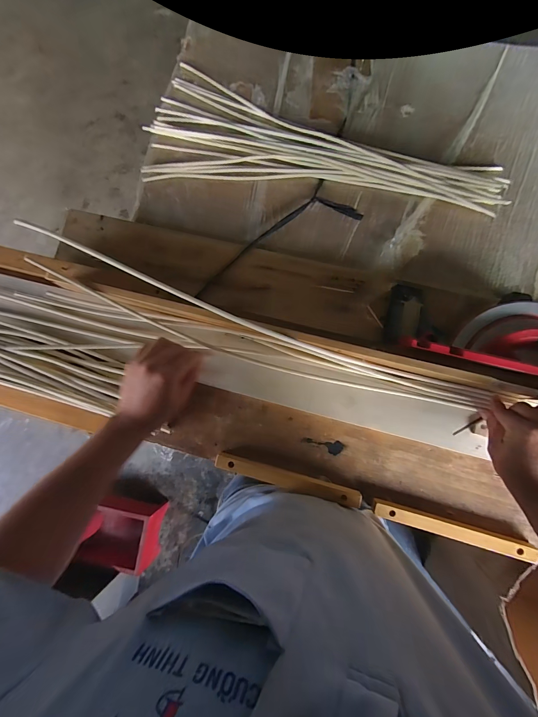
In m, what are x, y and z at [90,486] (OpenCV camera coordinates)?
(-0.212, 0.153, 0.368)

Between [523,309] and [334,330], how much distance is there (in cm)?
30.5

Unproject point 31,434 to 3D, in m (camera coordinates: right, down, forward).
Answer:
(-1.148, 0.366, 1.497)

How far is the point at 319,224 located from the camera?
646 mm

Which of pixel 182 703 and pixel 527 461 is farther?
pixel 527 461

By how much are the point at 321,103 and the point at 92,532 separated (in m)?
1.604

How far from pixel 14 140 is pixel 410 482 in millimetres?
2241

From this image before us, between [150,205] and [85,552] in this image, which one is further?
[85,552]

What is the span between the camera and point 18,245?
163.4 centimetres

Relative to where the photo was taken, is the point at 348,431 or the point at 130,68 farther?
the point at 130,68

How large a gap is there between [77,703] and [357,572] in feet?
0.750

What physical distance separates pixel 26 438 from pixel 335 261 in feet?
5.472

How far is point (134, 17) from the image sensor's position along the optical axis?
1638 mm

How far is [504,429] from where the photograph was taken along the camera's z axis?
405 millimetres

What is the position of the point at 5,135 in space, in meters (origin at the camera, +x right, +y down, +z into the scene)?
(-1.323, -1.119, 1.550)

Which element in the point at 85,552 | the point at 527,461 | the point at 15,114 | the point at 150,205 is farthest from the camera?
the point at 15,114

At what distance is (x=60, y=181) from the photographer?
154.0 centimetres

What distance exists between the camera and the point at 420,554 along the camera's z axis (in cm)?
122.6

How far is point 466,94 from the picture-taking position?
653 mm

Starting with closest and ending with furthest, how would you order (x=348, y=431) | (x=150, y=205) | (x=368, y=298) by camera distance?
(x=348, y=431) < (x=368, y=298) < (x=150, y=205)

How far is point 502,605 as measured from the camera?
0.666 metres

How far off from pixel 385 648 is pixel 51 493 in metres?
0.351

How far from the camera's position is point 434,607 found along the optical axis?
302 mm
